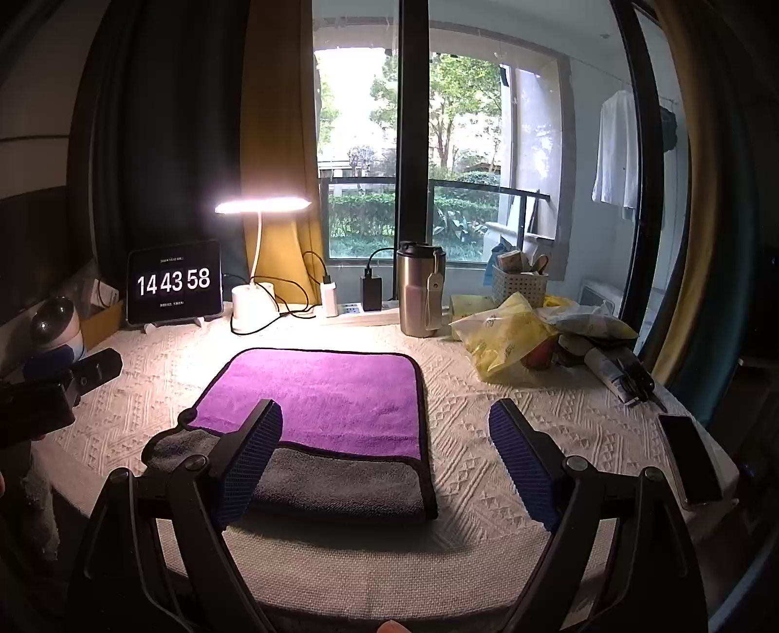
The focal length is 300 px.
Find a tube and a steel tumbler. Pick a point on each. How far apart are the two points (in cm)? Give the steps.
Tube: pixel (616, 375), depth ~ 35.7 cm
Steel tumbler: pixel (421, 288), depth ~ 51.4 cm
Offset across the image ~ 32.5 cm
Depth offset = 51.4 - 35.7 = 15.7 cm
Distance = sqrt(offset across the image**2 + depth offset**2) = sqrt(32.5**2 + 15.7**2) = 36.1 cm
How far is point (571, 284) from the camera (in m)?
2.106
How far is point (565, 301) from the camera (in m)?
0.600
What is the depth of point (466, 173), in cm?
228.3
